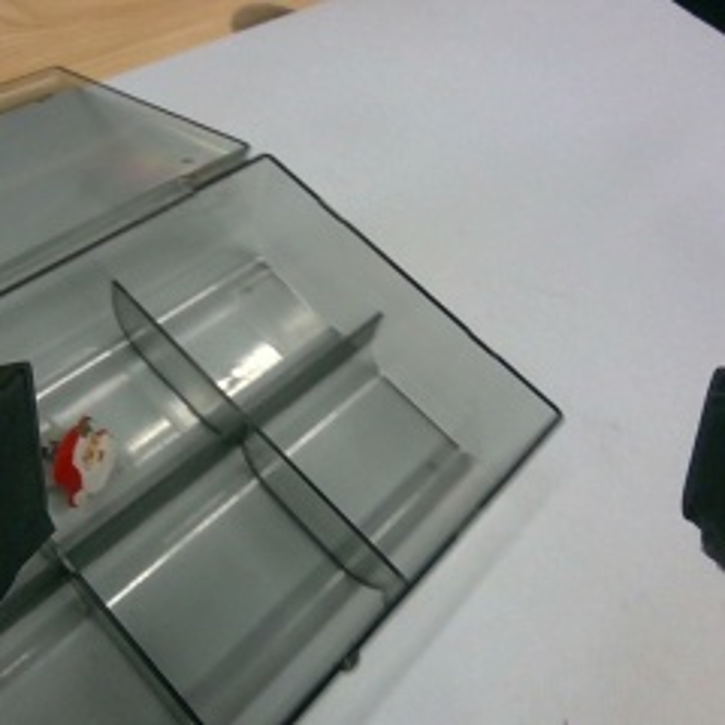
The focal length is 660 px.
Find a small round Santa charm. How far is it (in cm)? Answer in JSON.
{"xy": [83, 457], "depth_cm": 17.3}
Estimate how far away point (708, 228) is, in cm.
31.4
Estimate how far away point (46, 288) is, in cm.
18.3
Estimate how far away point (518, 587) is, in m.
0.201
